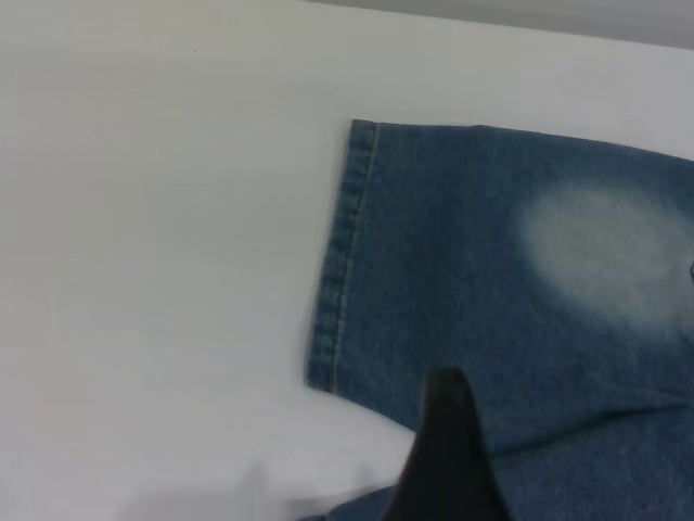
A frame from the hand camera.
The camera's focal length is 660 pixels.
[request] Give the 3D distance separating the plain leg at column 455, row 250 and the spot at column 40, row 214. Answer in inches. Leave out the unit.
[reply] 10.1
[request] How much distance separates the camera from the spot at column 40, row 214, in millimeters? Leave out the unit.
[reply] 400
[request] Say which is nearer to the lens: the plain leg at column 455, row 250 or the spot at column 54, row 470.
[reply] spot at column 54, row 470
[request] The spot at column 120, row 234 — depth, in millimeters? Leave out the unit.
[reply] 403
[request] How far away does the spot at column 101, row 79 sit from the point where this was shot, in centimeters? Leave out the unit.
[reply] 44.4
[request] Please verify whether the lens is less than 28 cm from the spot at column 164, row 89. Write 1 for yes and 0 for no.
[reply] 0
